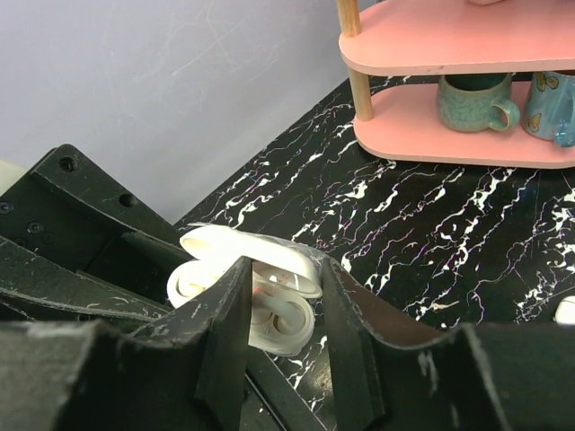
<question>From the camera, how far is the surface at (317, 349), in cm? Number only.</question>
<answer>48.1</answer>
<question>Which one is deeper in the image, the surface at (546, 153) or the surface at (186, 197)?</question>
<answer>surface at (186, 197)</answer>
<question>From the camera's point of view, is the surface at (2, 292) or the surface at (51, 153) farther away?</question>
<answer>surface at (51, 153)</answer>
<question>Relative to the camera, is the surface at (463, 239) nearer than the surface at (219, 417)? Write 1 for yes and 0 for no.</question>
<answer>0</answer>
